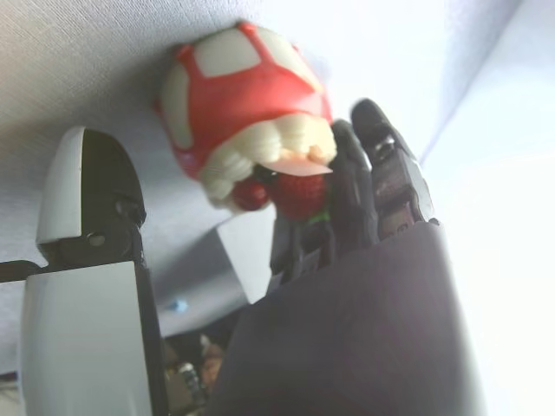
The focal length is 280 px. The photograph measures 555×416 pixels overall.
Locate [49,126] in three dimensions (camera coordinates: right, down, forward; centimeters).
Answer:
(-9.1, -3.5, 10.3)

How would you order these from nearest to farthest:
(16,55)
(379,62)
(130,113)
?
(16,55) < (130,113) < (379,62)

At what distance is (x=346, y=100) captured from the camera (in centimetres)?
17.9

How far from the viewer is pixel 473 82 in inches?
9.53

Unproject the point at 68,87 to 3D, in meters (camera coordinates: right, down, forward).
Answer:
(-0.077, -0.045, 0.095)

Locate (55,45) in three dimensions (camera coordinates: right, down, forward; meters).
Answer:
(-0.072, -0.052, 0.082)

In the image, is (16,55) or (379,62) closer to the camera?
(16,55)

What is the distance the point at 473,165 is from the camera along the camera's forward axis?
0.989ft

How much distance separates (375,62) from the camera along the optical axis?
0.528 feet

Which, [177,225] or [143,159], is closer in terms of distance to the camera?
[143,159]

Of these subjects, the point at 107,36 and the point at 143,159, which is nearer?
the point at 107,36

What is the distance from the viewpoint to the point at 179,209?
0.647 ft

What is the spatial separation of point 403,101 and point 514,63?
8.0 centimetres

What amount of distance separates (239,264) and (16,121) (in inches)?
6.58

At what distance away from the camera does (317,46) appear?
13.1 centimetres

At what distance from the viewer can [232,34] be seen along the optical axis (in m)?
0.100

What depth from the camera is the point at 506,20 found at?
18.4 centimetres

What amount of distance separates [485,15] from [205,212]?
0.226 meters

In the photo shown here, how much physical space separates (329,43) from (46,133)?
4.85 inches

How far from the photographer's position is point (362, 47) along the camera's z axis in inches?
5.73

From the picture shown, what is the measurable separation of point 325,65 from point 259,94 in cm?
7.2

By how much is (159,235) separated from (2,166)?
0.380 ft

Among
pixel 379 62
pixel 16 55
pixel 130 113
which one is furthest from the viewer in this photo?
pixel 379 62
